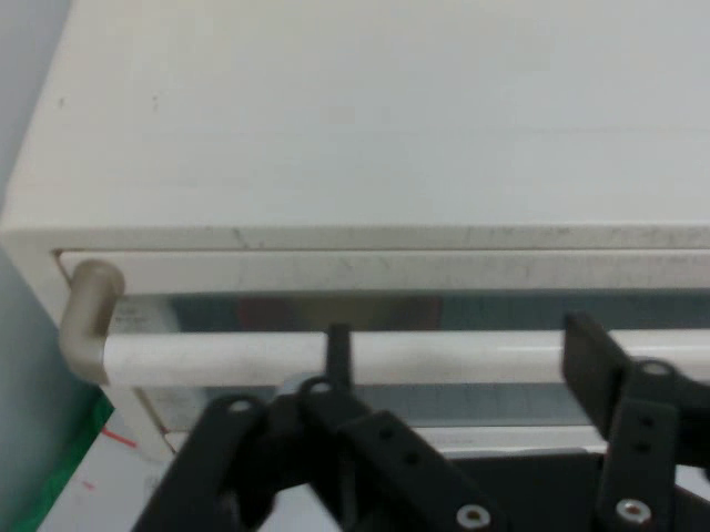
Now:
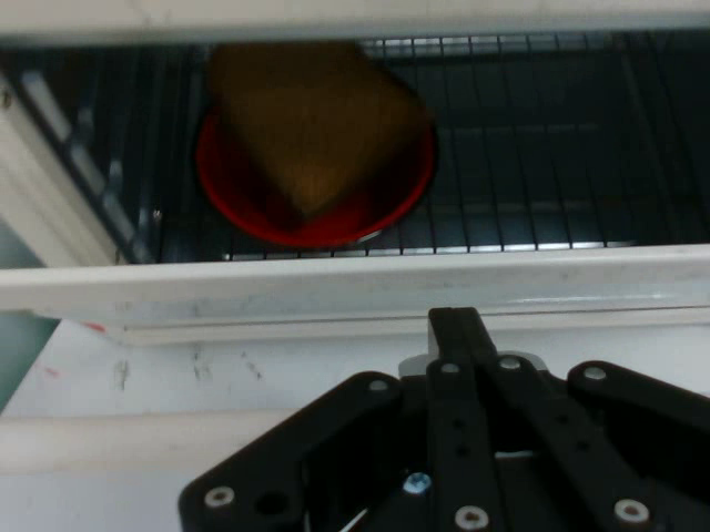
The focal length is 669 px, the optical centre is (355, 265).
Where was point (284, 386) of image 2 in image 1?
[298, 503]
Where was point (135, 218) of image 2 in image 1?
hidden
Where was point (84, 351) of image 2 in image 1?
[118, 466]
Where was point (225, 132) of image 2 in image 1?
hidden
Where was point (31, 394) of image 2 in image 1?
[69, 505]
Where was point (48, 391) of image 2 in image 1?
[84, 503]
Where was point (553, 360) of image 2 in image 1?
hidden
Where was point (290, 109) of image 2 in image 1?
hidden
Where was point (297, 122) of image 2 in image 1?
hidden
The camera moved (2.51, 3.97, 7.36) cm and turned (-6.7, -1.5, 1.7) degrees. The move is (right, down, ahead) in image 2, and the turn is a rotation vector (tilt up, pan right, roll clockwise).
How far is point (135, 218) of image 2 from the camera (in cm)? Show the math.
Same point in image 1: hidden, so can't triangulate
Depth ~ 41.5 cm
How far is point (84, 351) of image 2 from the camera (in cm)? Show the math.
Same point in image 1: (118, 466)
Lens distortion: small
Without the rotation = (118, 466) rotated by (6.7, 1.5, -1.7) degrees = (149, 388)
Disparity in x = 149 - 84 = 65 px
Pixels from centre = 149 - 355 = -206 px
Depth = (focal length * move right - pixels from centre * move ahead) / disparity = (669 * 2.51 - (-206) * 7.36) / 65 = (1679.19 - (-1516.16)) / 65 = 3195.35 / 65 = 49.2 cm
